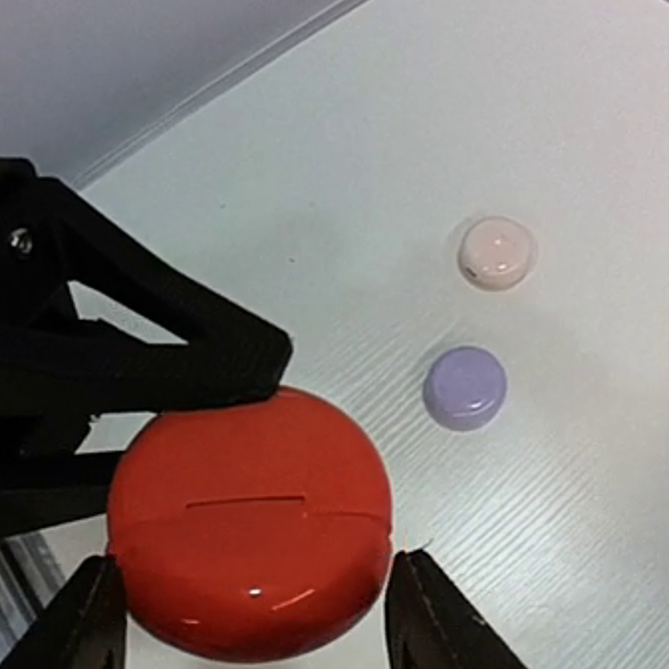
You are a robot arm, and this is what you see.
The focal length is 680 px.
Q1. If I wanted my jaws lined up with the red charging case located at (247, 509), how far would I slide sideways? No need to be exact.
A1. 1 mm to the left

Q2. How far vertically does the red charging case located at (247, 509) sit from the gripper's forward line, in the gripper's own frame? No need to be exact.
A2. 5 mm up

